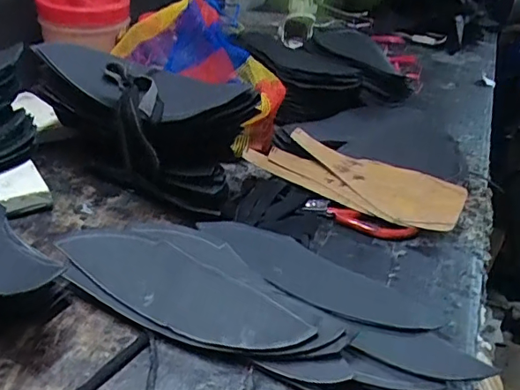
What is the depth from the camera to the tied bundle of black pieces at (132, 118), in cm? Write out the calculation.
Edges: (31, 49), (259, 103)
Actual span parallel to the image plane ≈ 24.1 cm
Span in pixels = √((259 - 31)² + (103 - 49)²) = 234 px
Focal length ≈ 500 px
Depth = focal length · actual span / span in pixels = 500 · 24.1 / 234 = 51.5 cm
